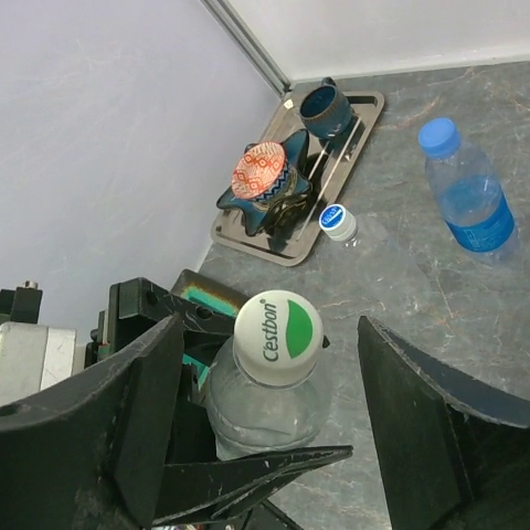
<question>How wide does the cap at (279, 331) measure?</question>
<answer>32 mm</answer>
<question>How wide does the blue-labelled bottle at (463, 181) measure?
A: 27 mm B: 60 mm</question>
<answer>B</answer>
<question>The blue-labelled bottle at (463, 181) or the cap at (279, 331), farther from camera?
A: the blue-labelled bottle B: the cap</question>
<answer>A</answer>
